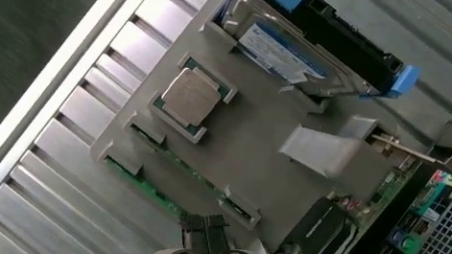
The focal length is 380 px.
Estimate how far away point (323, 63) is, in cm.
22.6
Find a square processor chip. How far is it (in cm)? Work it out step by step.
Pixel: (190, 100)
Edge pixels: (174, 118), (209, 75)
Span in pixels = √((209 - 174)² + (118 - 75)²) = 55 px
Actual span ≈ 5.1 cm
Distance from the camera = focal length × actual span / span in pixels = 380 × 5.1 / 55 = 35.2 cm
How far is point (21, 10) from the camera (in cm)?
121.9
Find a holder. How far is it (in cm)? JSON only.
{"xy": [243, 129], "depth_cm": 35.6}
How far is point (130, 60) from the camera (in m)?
0.367
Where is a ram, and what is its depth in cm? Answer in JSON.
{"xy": [153, 188], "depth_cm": 34.6}
